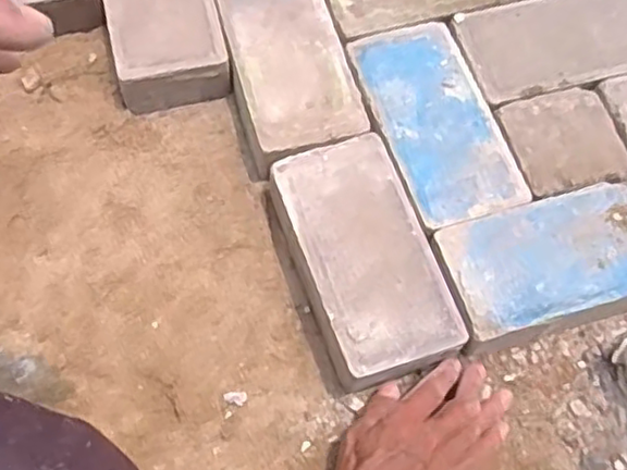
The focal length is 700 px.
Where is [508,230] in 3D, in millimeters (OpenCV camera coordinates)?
(167, -3, 620)

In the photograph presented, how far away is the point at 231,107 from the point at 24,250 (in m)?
0.249

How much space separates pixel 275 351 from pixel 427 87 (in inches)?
11.22

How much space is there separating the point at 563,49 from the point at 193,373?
1.541ft

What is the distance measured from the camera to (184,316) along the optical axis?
628 mm

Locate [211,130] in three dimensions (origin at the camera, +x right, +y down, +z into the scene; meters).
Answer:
(-0.102, -0.104, 0.706)

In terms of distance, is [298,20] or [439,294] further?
[298,20]

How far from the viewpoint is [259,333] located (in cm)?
62.0

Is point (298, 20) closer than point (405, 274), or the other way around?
point (405, 274)

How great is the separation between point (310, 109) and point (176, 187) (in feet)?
0.486

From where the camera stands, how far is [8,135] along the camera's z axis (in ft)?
2.231

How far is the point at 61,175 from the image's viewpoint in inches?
26.59

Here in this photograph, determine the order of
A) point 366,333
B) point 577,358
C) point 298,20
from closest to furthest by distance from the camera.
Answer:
point 366,333 → point 577,358 → point 298,20

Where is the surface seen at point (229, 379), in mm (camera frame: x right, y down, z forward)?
(-74, 126, 602)

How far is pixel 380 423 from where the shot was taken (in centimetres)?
55.3

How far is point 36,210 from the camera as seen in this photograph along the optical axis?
0.658 metres

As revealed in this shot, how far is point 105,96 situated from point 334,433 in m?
0.399

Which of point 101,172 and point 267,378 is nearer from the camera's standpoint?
point 267,378

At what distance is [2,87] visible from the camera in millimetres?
702

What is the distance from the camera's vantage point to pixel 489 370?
0.624 m

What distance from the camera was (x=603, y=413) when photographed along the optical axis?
0.619 metres

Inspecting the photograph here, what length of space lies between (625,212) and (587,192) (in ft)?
0.119

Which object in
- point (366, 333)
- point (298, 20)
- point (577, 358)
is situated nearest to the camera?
point (366, 333)
